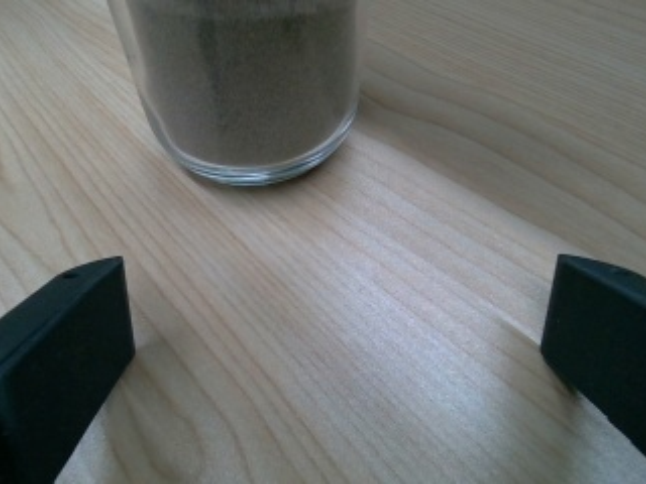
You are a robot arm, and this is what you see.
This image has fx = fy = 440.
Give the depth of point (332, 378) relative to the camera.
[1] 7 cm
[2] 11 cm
2
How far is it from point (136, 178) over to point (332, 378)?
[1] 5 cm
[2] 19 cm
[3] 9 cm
3
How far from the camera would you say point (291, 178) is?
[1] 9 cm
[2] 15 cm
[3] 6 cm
2
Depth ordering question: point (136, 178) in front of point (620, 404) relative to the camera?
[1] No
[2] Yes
1
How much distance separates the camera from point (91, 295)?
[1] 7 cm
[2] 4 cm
1
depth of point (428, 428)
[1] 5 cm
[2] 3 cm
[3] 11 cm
3
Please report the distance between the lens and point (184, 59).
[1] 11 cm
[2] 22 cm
1
